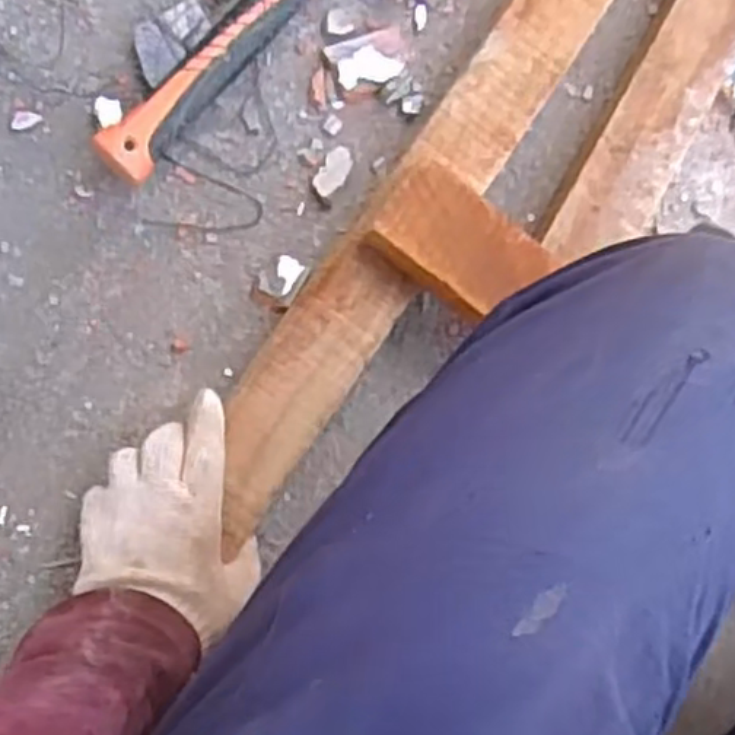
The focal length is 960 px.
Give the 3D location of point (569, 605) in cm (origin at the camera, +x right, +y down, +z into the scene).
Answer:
(7.4, 8.9, 35.4)

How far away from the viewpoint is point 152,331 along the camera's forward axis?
0.63m

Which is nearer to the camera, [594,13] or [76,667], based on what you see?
[76,667]

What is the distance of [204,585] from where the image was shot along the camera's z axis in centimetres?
53.2

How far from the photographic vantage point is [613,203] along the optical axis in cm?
66.3

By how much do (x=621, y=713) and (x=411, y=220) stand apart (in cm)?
31.5

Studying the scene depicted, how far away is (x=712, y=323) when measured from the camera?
0.38 meters

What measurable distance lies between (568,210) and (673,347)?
0.30 m

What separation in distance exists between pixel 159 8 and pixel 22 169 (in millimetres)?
135

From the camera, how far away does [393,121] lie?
66.8 centimetres

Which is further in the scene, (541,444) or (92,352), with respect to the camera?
(92,352)

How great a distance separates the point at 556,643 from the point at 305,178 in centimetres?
39.4

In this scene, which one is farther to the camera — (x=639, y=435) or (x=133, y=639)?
(x=133, y=639)

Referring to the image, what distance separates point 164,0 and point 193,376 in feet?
0.79

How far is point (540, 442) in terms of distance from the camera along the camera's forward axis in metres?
0.37

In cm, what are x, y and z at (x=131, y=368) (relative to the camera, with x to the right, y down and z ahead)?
(-15.4, 0.1, 62.1)

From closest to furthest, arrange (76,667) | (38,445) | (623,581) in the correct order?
(623,581)
(76,667)
(38,445)

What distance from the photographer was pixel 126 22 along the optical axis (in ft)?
2.06

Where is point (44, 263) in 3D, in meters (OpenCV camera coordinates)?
(-0.207, -0.066, 0.611)

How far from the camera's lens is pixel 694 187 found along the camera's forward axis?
72.7 cm

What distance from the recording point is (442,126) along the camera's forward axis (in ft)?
2.08

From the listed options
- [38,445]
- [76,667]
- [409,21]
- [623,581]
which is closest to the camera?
[623,581]

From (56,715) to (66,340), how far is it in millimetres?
266
